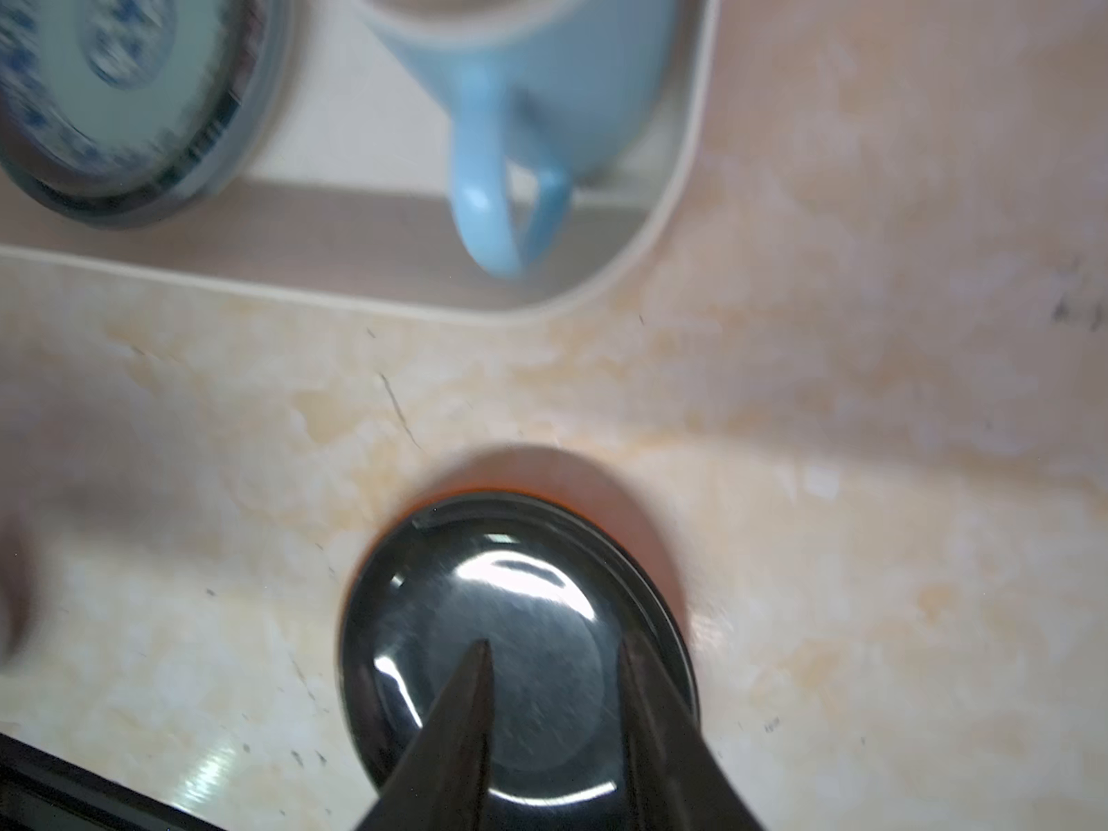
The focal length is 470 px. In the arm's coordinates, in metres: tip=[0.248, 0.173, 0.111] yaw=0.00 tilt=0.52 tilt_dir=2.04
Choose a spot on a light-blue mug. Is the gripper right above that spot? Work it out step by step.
Light-blue mug: at (542, 73)
Going straight down, the gripper lands at: (606, 536)
Offset right in the image ≈ -0.003 m
Offset up in the image ≈ 0.115 m
Image right, in the arm's axes = (cos(yaw), sin(yaw)) = (cos(0.00), sin(0.00)) = (1.000, 0.000)
Image up, in the arm's axes = (-sin(yaw), cos(yaw)) = (0.000, 1.000)
Move = offset right * image right + offset up * image up = -0.003 * (1.000, 0.000) + 0.115 * (0.000, 1.000) = (-0.003, 0.115) m
Target = tip + move = (0.248, 0.173) + (-0.003, 0.115) = (0.245, 0.288) m
Distance to move = sqrt((-0.003)^2 + 0.115^2) = 0.115 m
Lined up (within 0.02 m)? 0.115 >= 0.02, so no
